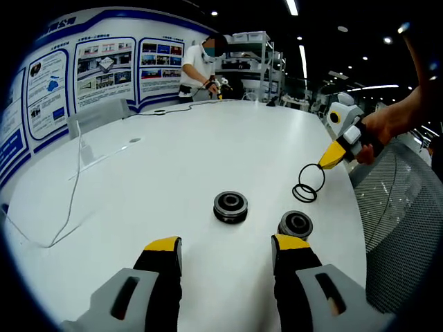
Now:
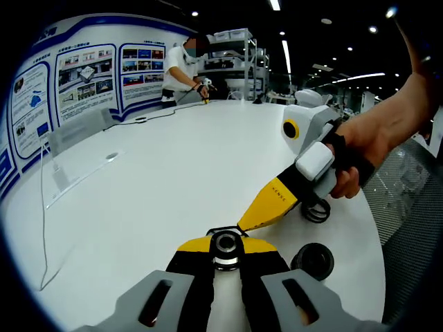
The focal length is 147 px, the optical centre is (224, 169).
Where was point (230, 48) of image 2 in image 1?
[248, 49]
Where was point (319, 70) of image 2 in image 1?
[334, 78]
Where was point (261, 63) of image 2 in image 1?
[278, 66]
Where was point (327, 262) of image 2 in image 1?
[306, 225]
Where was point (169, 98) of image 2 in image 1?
[186, 94]
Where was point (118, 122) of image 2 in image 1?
[134, 112]
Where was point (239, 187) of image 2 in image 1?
[244, 170]
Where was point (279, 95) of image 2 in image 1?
[293, 100]
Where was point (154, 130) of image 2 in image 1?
[173, 122]
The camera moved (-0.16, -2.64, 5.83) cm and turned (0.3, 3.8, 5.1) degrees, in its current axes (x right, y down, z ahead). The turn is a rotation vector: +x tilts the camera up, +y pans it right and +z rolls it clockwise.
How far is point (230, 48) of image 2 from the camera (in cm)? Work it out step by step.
Match in image 1: (248, 49)
Lens distortion: too large to triangulate
Depth ≈ 196.3 cm
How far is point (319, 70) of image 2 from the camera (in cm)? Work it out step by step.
Match in image 1: (334, 78)
Lens distortion: too large to triangulate
Depth ≈ 409.8 cm
